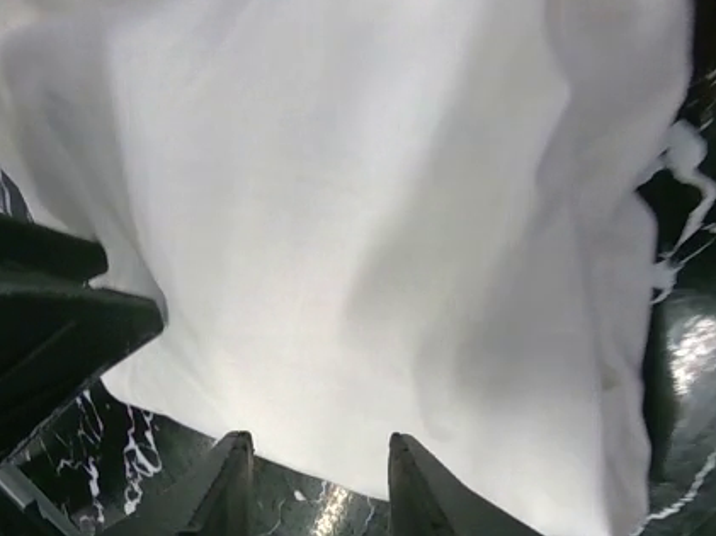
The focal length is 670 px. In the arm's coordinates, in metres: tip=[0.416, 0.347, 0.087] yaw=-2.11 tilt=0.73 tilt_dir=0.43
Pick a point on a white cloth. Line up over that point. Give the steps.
White cloth: pixel (363, 153)
Where the gripper would land: (401, 377)
Gap right in the picture ~ -0.011 m
Gap up in the picture ~ 0.056 m
Picture right, in the arm's axes = (cos(yaw), sin(yaw)) = (cos(-2.11), sin(-2.11)) = (-0.513, -0.858)
Picture up, in the arm's axes = (-sin(yaw), cos(yaw)) = (0.858, -0.513)
Move = gap right * picture right + gap up * picture up = -0.011 * (-0.513, -0.858) + 0.056 * (0.858, -0.513) = (0.054, -0.019) m
Goal = tip + move = (0.416, 0.347) + (0.054, -0.019) = (0.470, 0.328) m
Distance to move = sqrt(0.054**2 + (-0.019)**2) = 0.057 m
Lined up already (within 0.02 m)? 0.057 >= 0.02, so no
